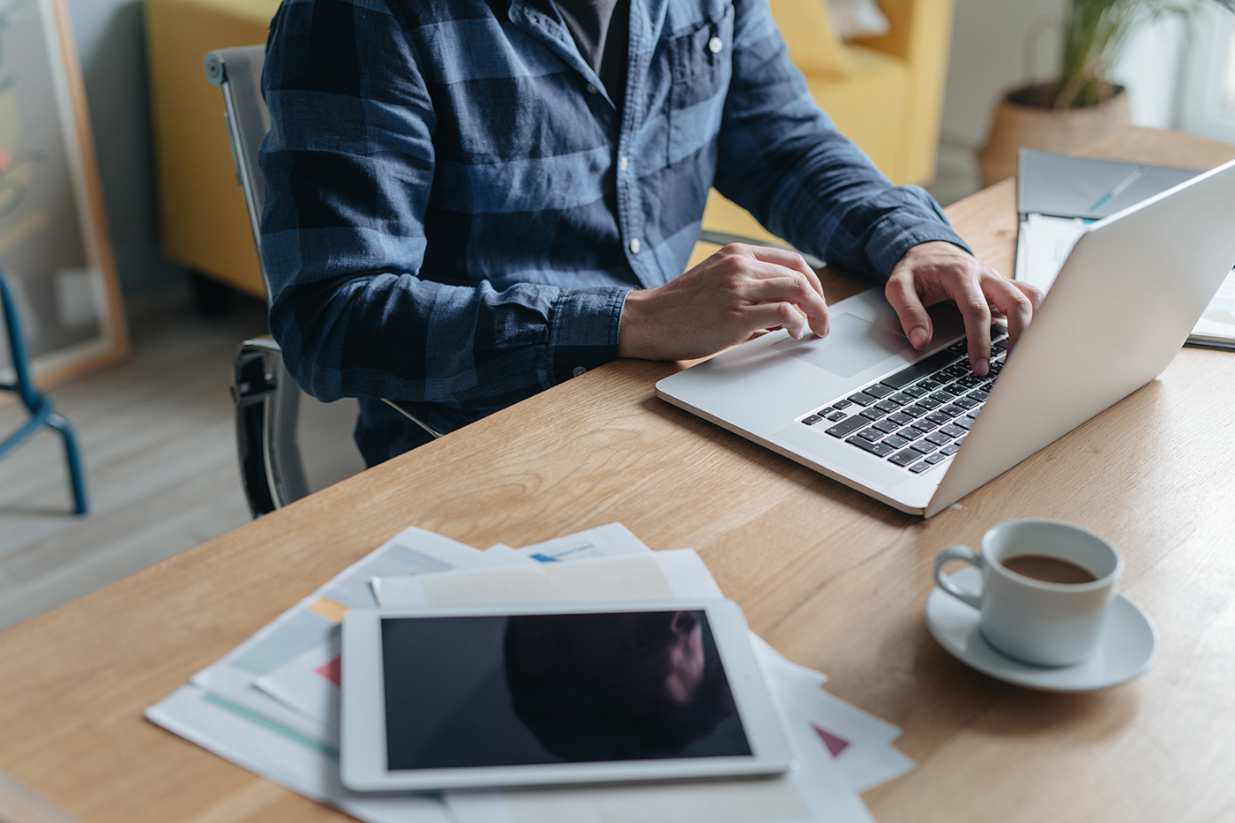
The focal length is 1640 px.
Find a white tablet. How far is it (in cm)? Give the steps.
Position in the image: (551, 697)
Edge pixels: (343, 697), (766, 693)
Size in the image = √((766 − 343)² + (697 − 693)²) = 423 px
True size ≈ 24.8 cm
Distance = focal length × true size / size in the image = 1640 × 24.8 / 423 = 96.2 cm
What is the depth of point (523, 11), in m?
1.432
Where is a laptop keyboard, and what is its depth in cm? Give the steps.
Position in the image: (916, 407)
Edge pixels: (834, 437), (1002, 370)
Size in the image = √((1002 − 834)² + (437 − 370)²) = 181 px
True size ≈ 13.8 cm
Distance = focal length × true size / size in the image = 1640 × 13.8 / 181 = 125.0 cm
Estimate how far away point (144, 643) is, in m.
1.018
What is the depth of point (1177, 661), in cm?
102.1
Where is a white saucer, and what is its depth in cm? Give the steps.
Position in the image: (1082, 677)
Edge pixels: (926, 623), (1154, 660)
Size in the image = √((1154 − 926)² + (660 − 623)²) = 231 px
True size ≈ 14.1 cm
Distance = focal length × true size / size in the image = 1640 × 14.1 / 231 = 100.1 cm
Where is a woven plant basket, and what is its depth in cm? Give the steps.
Position in the image: (1045, 127)
Edge pixels: (978, 153), (1126, 101)
Size in the image = √((1126 − 978)² + (153 − 101)²) = 157 px
True size ≈ 33.6 cm
Distance = focal length × true size / size in the image = 1640 × 33.6 / 157 = 351.0 cm
